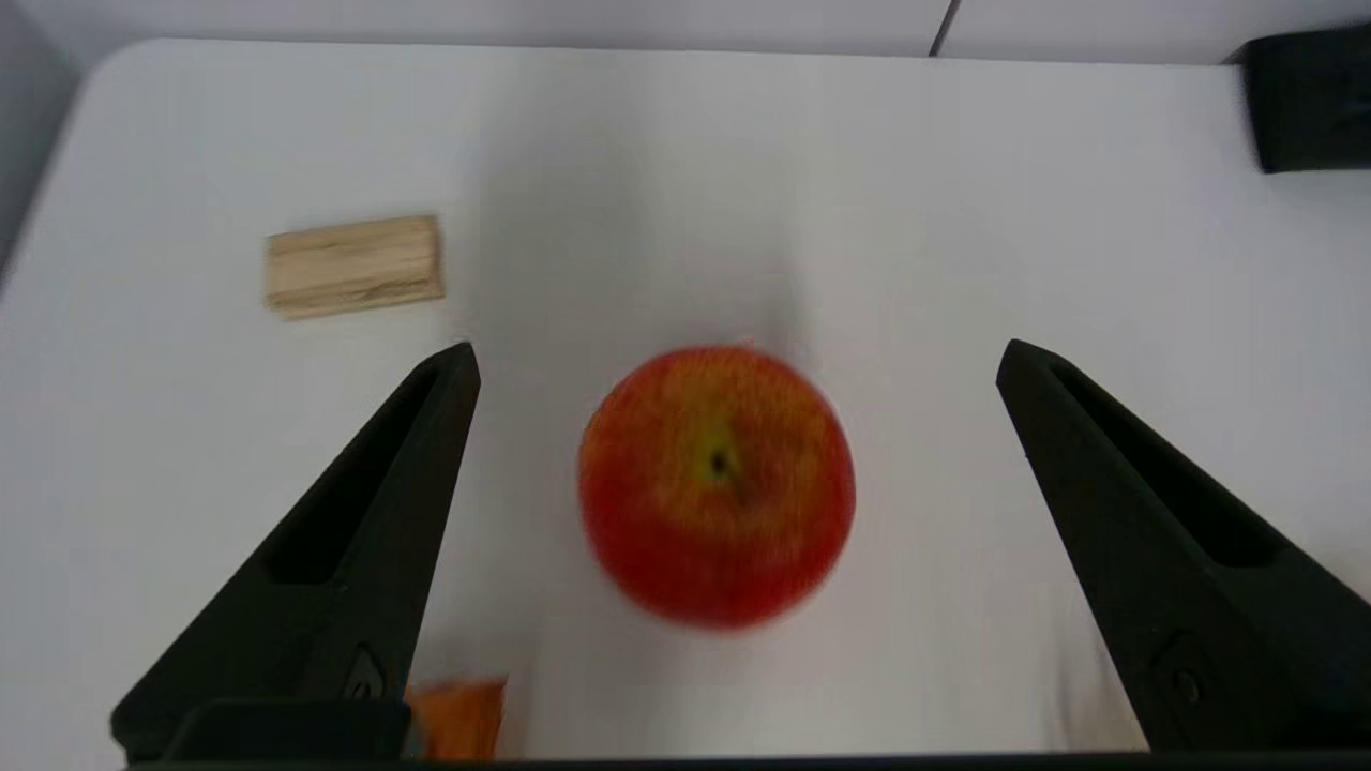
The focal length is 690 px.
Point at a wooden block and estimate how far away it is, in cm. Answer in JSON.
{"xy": [353, 265], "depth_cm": 25.7}
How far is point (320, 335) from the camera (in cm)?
26.3
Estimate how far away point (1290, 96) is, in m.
0.298
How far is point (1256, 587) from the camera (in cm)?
7.2
